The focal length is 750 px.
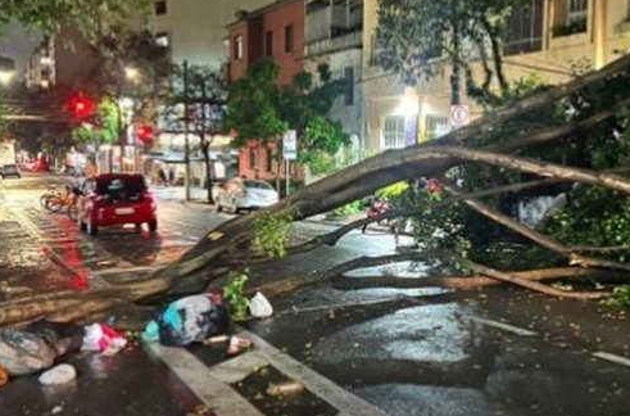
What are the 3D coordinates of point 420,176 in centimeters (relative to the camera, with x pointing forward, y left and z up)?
(1157, -163, 49)

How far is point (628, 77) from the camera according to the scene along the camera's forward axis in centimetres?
1197

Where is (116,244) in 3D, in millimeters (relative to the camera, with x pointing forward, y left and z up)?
(20718, 5303, -996)

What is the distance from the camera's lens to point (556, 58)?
2188 centimetres

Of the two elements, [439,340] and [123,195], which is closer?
[439,340]

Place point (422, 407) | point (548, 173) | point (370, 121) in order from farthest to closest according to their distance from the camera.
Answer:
point (370, 121) → point (548, 173) → point (422, 407)

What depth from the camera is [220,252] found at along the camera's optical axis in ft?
35.5

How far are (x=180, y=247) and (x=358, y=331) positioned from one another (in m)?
11.6

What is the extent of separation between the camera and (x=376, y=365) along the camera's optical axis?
7.48 m

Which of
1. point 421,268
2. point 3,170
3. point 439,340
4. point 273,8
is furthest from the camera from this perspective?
point 3,170

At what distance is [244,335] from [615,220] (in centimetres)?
555

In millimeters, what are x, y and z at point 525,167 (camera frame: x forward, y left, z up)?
(9938, -2828, 546)

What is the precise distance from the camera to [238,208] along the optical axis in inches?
1272

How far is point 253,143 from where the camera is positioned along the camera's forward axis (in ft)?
140

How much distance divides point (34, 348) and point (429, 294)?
5.74 m

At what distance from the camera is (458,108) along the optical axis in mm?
19810

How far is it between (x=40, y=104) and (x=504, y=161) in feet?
224

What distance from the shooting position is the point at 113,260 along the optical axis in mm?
17421

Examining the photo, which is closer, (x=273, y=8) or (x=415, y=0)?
(x=415, y=0)

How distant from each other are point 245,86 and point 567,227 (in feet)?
87.2

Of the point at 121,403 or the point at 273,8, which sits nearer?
the point at 121,403

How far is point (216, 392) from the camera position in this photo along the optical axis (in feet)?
22.1

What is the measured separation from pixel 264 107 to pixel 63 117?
34165 mm
